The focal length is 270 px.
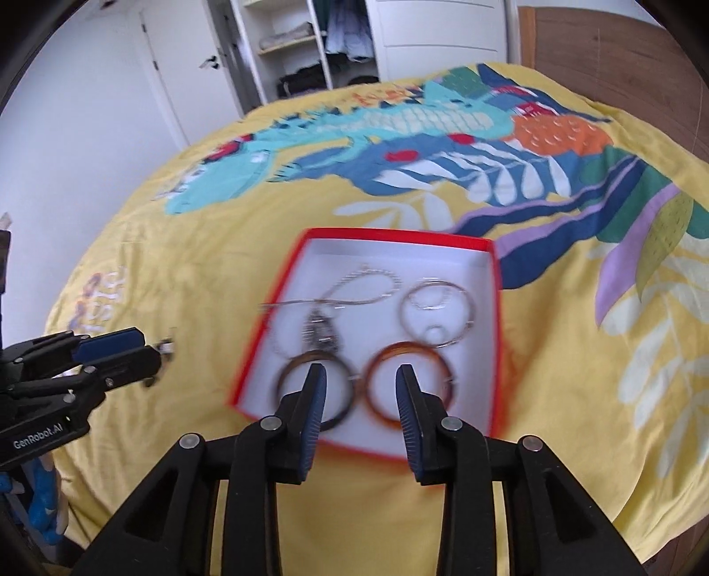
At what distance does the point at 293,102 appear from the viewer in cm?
88.7

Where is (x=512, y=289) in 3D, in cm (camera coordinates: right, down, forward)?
(15.3, -1.4, 24.5)

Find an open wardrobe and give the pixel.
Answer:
[306, 40]

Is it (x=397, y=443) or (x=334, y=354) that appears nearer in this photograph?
(x=397, y=443)

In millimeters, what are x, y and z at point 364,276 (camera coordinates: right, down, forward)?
(3, -28, 289)

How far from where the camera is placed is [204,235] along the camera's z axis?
1.319 feet

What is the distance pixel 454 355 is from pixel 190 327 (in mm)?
301

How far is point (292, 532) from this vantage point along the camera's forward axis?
0.148m

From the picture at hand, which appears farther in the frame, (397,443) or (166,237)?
(166,237)

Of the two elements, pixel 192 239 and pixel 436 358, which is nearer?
pixel 436 358

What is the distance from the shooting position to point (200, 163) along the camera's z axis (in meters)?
0.684

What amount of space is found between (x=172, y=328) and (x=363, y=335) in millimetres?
255

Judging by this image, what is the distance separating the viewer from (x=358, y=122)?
1.916 ft

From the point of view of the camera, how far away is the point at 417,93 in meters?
0.705

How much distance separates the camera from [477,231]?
29.1cm

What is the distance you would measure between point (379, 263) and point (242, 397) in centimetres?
19.2

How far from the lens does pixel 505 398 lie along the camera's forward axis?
0.589 feet

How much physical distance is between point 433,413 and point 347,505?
0.451 ft
